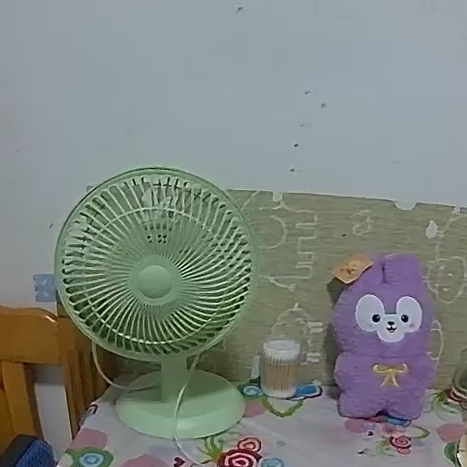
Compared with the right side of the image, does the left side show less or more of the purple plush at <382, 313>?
less

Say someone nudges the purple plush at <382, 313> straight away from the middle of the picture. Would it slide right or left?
right

